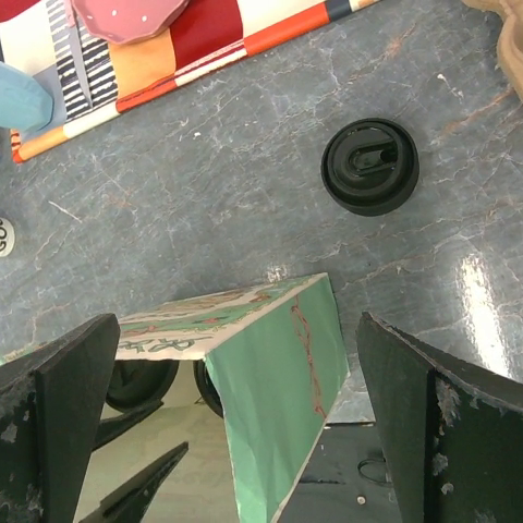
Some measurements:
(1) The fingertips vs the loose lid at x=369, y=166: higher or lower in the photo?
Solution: Lower
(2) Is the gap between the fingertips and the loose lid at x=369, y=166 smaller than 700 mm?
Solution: Yes
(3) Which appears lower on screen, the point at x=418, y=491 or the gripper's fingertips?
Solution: The point at x=418, y=491
